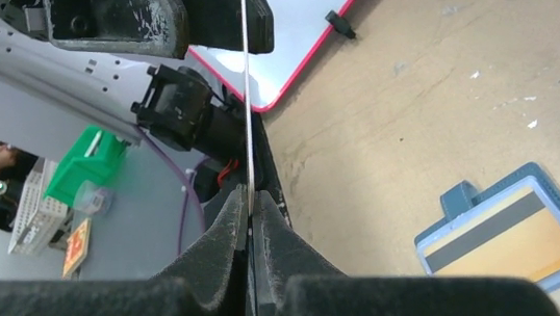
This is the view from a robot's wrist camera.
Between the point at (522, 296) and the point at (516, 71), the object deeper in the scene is the point at (516, 71).
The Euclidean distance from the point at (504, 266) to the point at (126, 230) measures sixty-four centimetres.
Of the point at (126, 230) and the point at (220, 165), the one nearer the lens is the point at (220, 165).
